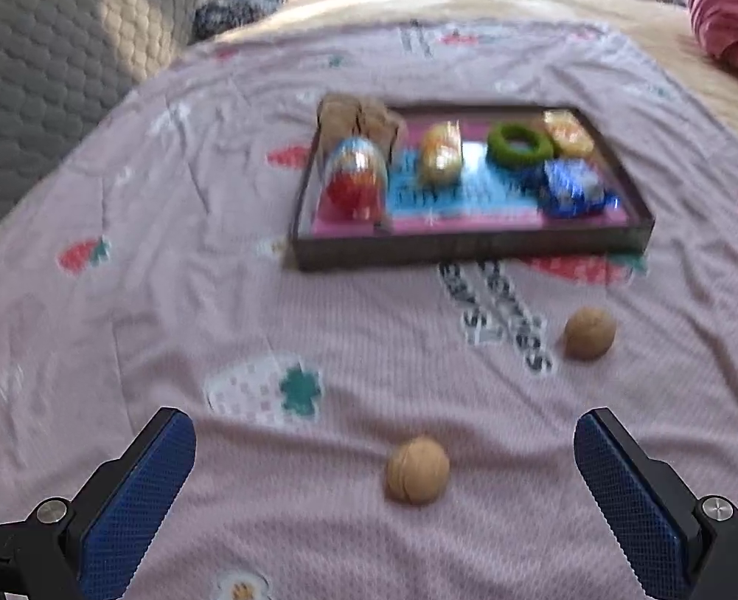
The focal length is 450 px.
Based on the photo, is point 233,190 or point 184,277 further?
point 233,190

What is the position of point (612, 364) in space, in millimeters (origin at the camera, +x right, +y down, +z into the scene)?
(156, 43, 262)

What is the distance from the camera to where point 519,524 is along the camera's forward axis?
7.97 inches

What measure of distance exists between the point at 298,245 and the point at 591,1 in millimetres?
1375

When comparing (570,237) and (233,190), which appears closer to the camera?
(570,237)

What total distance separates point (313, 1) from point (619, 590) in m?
1.55

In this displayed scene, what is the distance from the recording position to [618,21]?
897mm

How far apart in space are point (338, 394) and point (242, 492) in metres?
0.08

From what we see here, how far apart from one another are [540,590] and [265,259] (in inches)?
12.33

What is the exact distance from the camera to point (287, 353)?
0.30 meters

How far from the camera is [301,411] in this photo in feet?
0.89

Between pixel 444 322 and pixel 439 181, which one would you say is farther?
pixel 439 181

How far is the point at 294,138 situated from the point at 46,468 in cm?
43.4

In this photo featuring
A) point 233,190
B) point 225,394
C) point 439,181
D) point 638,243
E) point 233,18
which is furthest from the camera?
point 233,18

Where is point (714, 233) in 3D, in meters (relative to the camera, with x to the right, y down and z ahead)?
(0.321, -0.059, 0.332)

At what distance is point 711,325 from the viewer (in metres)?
0.27

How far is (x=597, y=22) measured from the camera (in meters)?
0.83

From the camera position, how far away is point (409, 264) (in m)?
0.36

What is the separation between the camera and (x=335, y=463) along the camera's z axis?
244 mm

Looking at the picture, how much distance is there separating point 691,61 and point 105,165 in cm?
109.5

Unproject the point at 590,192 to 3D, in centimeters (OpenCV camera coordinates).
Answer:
(19.3, -9.3, 35.8)

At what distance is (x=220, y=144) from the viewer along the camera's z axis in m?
0.52

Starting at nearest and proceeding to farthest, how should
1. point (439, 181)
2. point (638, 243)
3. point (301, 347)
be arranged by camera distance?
point (301, 347)
point (638, 243)
point (439, 181)
